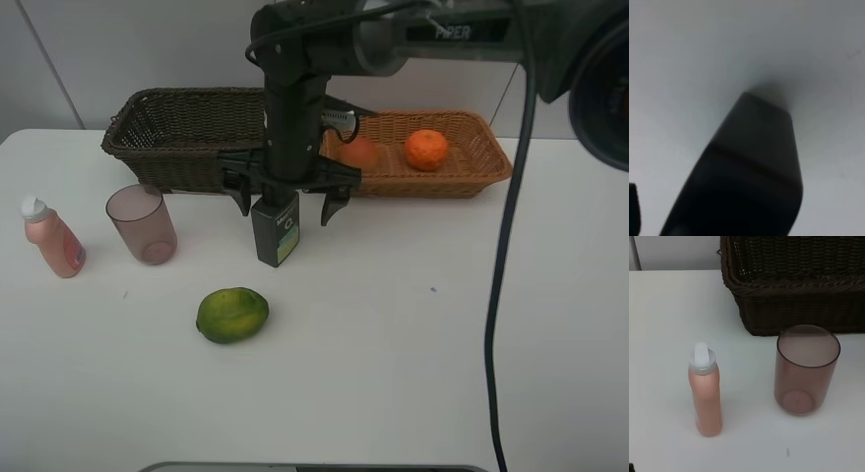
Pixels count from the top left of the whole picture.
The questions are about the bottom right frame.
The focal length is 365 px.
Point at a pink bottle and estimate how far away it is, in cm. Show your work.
Pixel: (706, 394)
Edges: (692, 390), (719, 388)
Size in pixels = √((719 − 692)² + (390 − 388)²) = 27 px
Real size ≈ 2.9 cm
Distance = focal length × real size ÷ size in pixels = 365 × 2.9 ÷ 27 = 39.2 cm
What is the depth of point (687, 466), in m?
0.415
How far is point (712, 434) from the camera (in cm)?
43.7
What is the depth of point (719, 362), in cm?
52.1
